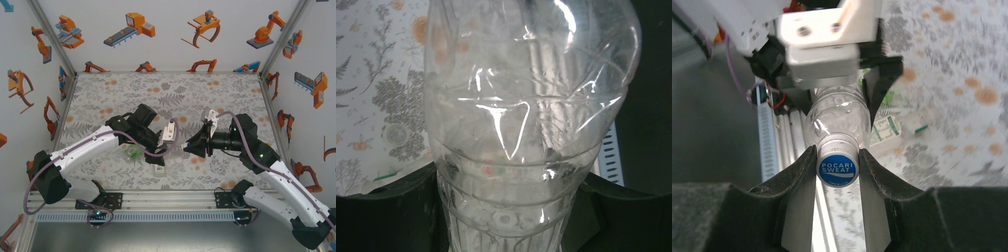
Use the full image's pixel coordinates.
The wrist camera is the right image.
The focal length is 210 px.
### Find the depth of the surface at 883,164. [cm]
41.5

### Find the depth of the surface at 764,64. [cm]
45.8

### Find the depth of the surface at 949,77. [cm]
46.7

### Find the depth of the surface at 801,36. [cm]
12.1

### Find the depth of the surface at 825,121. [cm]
16.5

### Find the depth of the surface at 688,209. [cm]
3.2

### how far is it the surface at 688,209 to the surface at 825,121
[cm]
13.4

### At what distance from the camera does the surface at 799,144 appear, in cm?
48.2

